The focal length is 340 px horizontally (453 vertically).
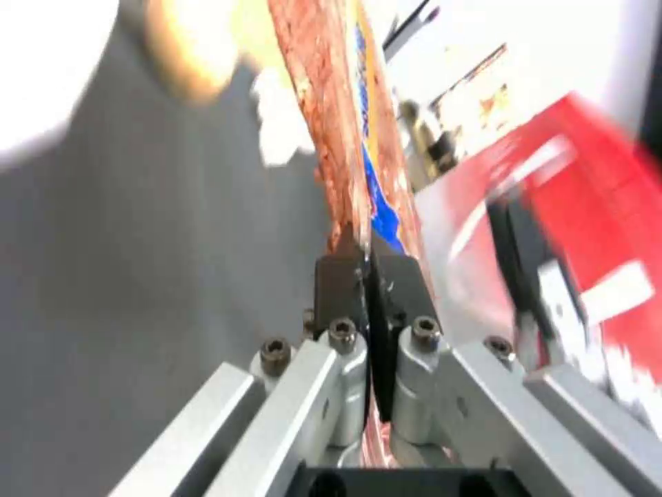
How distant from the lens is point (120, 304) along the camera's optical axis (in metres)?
0.193

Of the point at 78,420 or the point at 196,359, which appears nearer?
the point at 78,420

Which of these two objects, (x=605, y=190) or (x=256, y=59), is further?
(x=256, y=59)

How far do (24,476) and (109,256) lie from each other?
0.093 m

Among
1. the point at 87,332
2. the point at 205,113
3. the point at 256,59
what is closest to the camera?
the point at 87,332

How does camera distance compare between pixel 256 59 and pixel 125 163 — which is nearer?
pixel 125 163

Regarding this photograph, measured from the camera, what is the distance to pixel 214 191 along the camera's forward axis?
304mm

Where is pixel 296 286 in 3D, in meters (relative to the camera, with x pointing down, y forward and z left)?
(0.029, 0.348, 0.035)

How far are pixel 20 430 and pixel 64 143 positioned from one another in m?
0.131

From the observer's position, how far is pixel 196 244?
26.0 cm

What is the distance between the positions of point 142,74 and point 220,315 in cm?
17.7

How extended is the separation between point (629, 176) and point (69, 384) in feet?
1.304

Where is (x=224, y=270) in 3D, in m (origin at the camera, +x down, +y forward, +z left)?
(0.013, 0.273, 0.087)

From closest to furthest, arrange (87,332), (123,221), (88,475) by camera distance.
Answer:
(88,475), (87,332), (123,221)

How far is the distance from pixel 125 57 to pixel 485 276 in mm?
366

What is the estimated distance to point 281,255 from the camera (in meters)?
0.350

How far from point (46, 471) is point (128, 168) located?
0.152 metres

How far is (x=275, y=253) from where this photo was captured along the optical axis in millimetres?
344

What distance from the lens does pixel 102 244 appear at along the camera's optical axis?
0.198 metres

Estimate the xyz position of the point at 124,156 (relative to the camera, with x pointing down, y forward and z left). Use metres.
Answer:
(-0.050, 0.238, 0.148)

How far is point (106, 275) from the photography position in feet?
0.632

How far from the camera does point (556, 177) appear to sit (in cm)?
31.1

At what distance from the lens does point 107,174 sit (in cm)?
22.0
